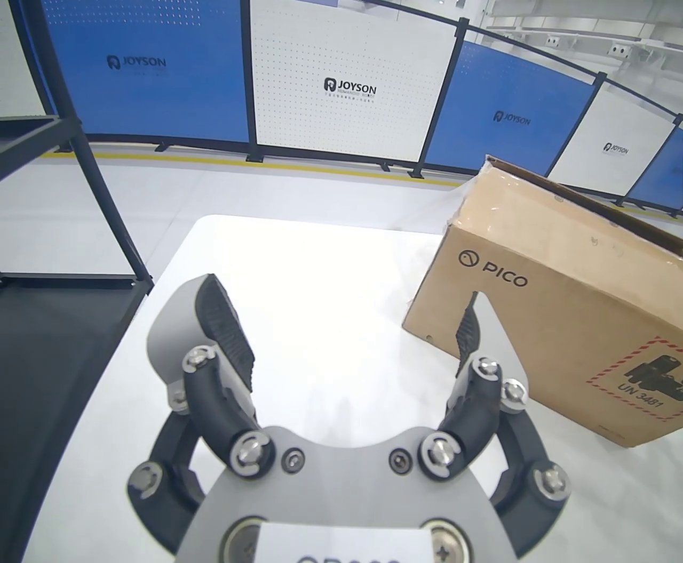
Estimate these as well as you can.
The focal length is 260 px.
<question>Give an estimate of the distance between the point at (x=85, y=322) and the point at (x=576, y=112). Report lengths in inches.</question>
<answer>142.0 in.</answer>
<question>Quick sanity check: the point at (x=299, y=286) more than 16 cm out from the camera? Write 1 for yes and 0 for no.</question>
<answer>1</answer>
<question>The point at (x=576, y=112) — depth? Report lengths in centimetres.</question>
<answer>219.5 cm.</answer>
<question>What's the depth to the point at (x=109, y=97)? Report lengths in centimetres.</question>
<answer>167.6 cm.</answer>
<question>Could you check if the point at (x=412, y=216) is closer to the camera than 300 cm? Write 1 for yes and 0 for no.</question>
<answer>1</answer>
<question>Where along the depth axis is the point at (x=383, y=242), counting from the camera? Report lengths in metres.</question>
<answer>0.482 m.</answer>
